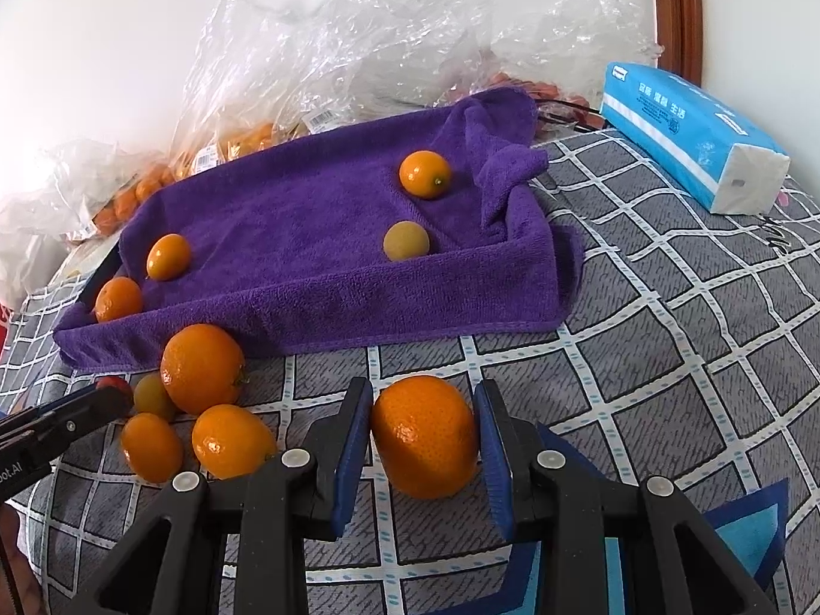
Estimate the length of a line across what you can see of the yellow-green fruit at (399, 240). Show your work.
Real size ≈ 2.3 cm
Edge pixels: (383, 244), (427, 235)
Size in pixels = √((427 - 383)² + (244 - 235)²) = 45 px
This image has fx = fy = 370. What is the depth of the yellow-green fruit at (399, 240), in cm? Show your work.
Depth = focal length × real size / size in pixels = 370 × 2.3 / 45 = 18.9 cm
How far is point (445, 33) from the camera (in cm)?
25.8
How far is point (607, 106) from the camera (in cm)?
26.6
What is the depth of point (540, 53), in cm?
33.1
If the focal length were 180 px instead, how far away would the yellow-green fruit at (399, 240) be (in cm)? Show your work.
Depth = focal length × real size / size in pixels = 180 × 2.3 / 45 = 9.2 cm
